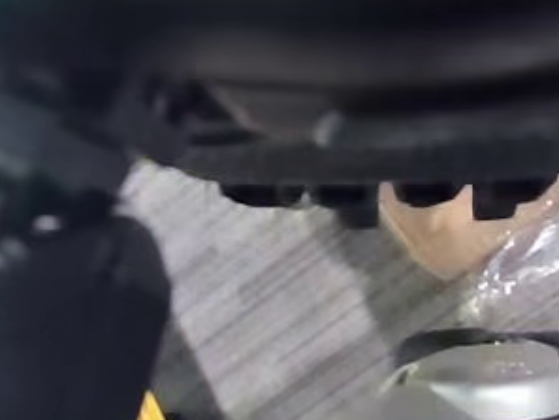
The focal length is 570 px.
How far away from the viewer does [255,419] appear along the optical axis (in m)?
0.658

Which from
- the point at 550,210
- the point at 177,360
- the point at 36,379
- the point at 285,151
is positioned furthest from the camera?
the point at 177,360

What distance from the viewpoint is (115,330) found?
53mm

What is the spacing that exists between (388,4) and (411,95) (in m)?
0.010

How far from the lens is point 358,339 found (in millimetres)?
629

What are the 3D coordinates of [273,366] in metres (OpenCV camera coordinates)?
(-0.008, 0.186, 0.661)

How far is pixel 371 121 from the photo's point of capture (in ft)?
0.205

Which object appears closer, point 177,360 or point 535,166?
point 535,166

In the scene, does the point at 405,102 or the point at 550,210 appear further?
the point at 550,210

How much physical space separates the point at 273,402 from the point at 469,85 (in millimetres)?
643

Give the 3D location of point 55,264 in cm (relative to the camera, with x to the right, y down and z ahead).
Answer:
(-1.9, 0.5, 4.9)

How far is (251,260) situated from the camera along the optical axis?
0.698 m

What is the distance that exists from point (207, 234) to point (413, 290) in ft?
0.877

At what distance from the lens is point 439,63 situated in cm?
5.5

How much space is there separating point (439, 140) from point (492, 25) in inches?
0.64

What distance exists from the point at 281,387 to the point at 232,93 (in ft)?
2.083

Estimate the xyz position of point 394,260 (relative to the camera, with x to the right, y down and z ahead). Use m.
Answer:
(0.128, 0.058, 0.631)

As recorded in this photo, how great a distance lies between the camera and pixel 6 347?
0.045m

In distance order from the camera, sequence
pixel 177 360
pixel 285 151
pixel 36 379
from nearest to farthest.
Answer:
pixel 36 379
pixel 285 151
pixel 177 360

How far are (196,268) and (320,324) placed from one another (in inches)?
7.03

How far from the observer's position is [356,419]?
0.153 meters

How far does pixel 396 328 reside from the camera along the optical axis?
0.615m

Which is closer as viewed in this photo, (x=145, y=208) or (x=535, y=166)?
(x=535, y=166)
